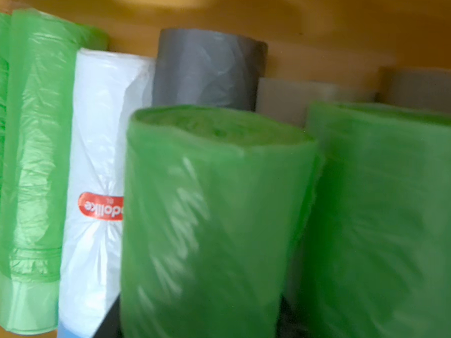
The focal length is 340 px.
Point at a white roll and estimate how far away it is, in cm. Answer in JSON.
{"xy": [112, 78], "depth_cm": 14.0}
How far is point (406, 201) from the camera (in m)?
0.072
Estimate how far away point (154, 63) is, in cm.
14.2
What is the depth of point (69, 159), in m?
0.164
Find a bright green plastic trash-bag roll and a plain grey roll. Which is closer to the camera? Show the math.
Bright green plastic trash-bag roll: at (49, 40), depth ≈ 15.4 cm
Plain grey roll: at (209, 71), depth ≈ 12.9 cm
Compare the depths: 12.9 < 15.4
Closer: plain grey roll
